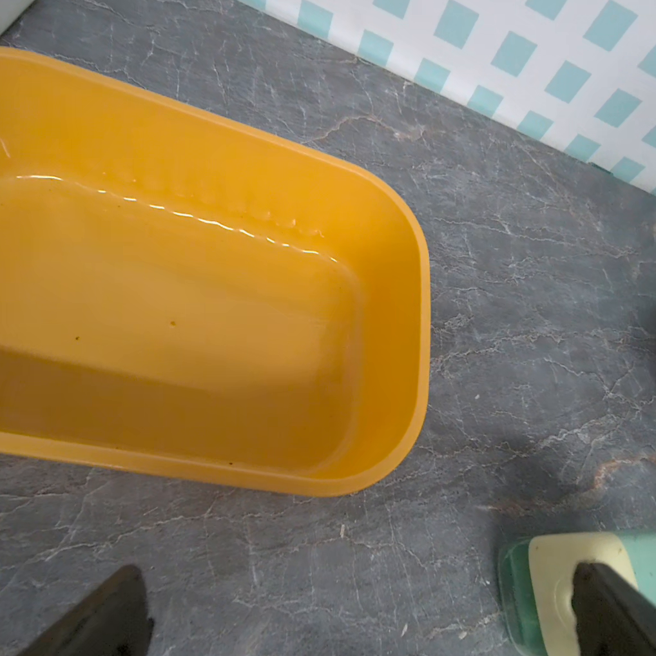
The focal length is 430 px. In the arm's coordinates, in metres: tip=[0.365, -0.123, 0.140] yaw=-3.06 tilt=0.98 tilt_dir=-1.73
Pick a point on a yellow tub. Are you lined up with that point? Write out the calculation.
Yellow tub: pixel (38, 265)
Spot straight below the gripper: (266, 589)
Gap right in the picture ~ -0.130 m
Gap up in the picture ~ 0.139 m
Picture right, in the arm's axes = (cos(yaw), sin(yaw)) = (cos(-3.06), sin(-3.06)) = (-0.997, -0.082)
Picture up, in the arm's axes = (-sin(yaw), cos(yaw)) = (0.082, -0.997)
Move = gap right * picture right + gap up * picture up = -0.130 * (-0.997, -0.082) + 0.139 * (0.082, -0.997) = (0.141, -0.128) m
Goal = tip + move = (0.365, -0.123) + (0.141, -0.128) = (0.506, -0.251) m
Length of the move = sqrt(0.141**2 + (-0.128)**2) = 0.190 m
Lined up (within 0.02 m)? 0.190 >= 0.02, so no
